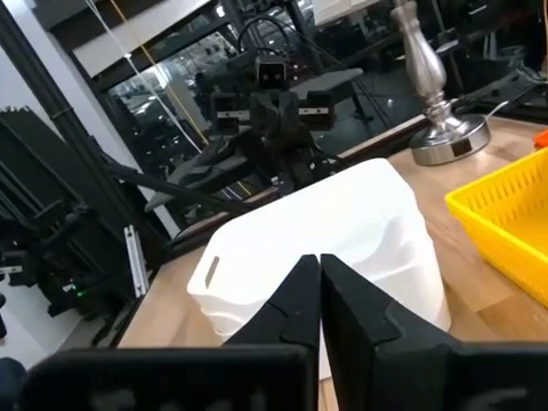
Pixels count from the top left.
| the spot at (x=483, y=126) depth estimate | 0.586 metres |
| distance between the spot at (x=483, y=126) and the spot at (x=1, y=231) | 0.905 metres |
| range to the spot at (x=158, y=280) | 0.739 metres |
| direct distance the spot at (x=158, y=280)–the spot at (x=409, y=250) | 0.583 metres |
